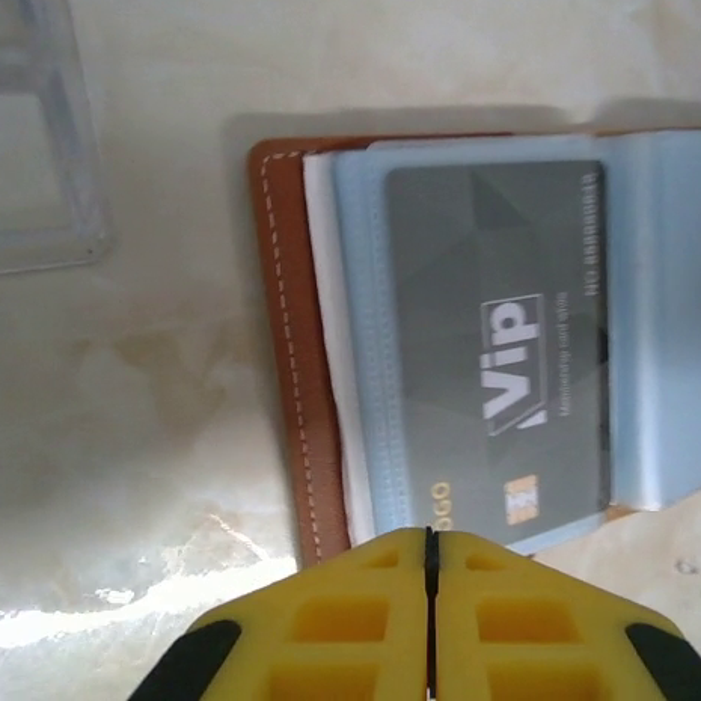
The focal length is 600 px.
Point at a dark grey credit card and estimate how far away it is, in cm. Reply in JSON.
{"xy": [496, 241], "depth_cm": 12.3}
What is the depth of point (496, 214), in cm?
12.2
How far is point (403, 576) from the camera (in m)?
0.074
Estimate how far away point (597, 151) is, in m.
0.132
